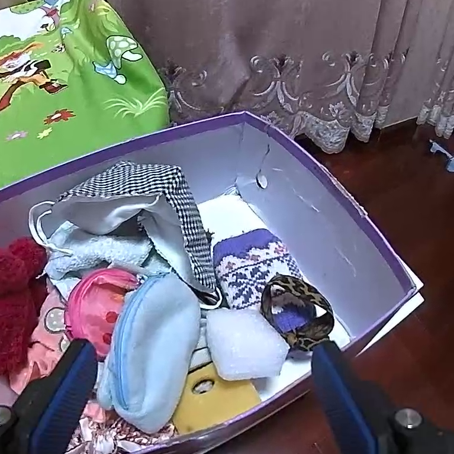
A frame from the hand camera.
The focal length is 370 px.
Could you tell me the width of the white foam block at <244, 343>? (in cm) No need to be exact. 6 centimeters
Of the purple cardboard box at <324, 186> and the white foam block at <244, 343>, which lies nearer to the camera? the white foam block
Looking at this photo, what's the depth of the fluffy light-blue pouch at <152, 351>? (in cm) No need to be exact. 24 centimeters
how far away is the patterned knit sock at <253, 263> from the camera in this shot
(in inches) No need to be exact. 13 inches
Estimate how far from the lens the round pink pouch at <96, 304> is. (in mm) 264 millimeters
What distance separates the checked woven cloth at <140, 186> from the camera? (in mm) 285 millimeters
